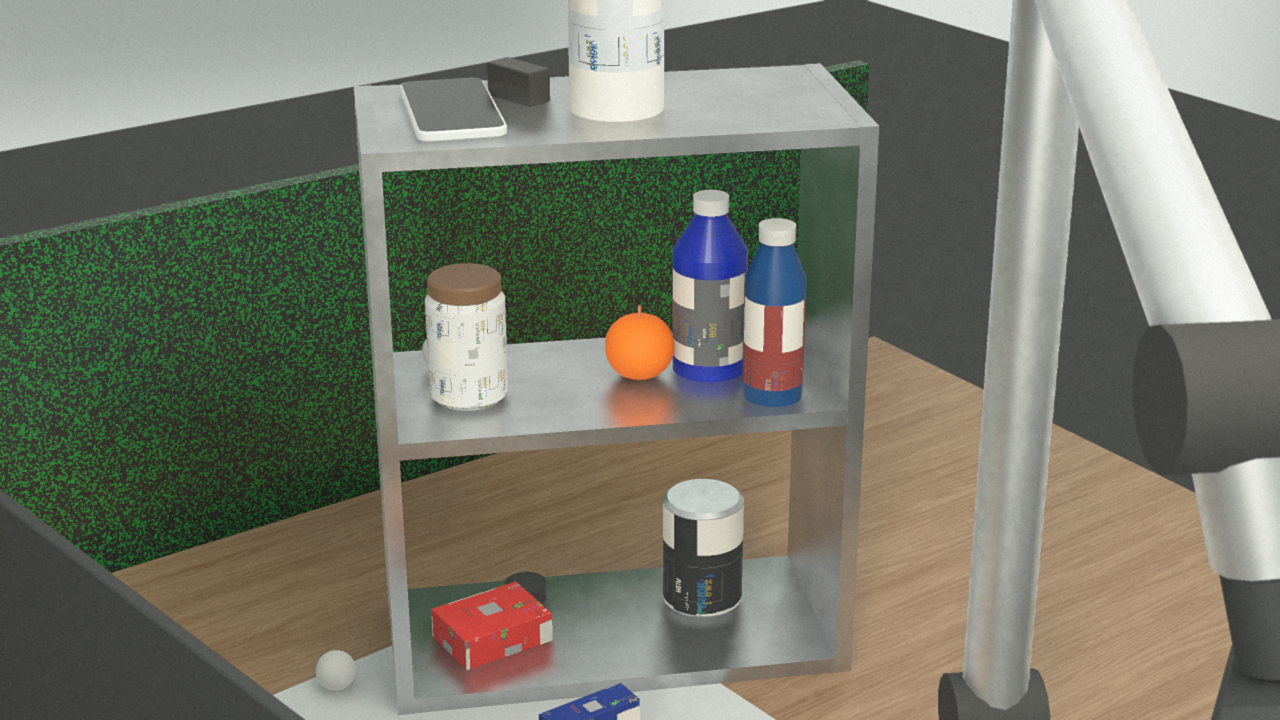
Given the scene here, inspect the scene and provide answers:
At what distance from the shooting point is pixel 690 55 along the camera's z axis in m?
6.763

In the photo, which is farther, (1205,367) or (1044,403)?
(1044,403)

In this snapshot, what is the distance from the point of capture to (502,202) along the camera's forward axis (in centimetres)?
203.5

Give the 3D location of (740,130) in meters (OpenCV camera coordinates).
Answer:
(0.078, -0.179, 1.479)

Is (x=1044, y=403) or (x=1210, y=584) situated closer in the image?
(x=1044, y=403)

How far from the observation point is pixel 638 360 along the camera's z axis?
1.611m

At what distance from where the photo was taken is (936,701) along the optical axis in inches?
65.13

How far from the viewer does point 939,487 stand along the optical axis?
2.013 m

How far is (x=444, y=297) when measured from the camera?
154.5cm

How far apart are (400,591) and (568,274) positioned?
0.619 m

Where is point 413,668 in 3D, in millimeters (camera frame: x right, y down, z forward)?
(-200, 272, 1675)

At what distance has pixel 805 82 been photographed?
5.252ft

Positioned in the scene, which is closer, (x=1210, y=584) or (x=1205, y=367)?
(x=1205, y=367)

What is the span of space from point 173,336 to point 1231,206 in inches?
159.79

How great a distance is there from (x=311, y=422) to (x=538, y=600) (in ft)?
1.207

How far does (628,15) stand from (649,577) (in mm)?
589

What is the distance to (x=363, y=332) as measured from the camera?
78.25 inches
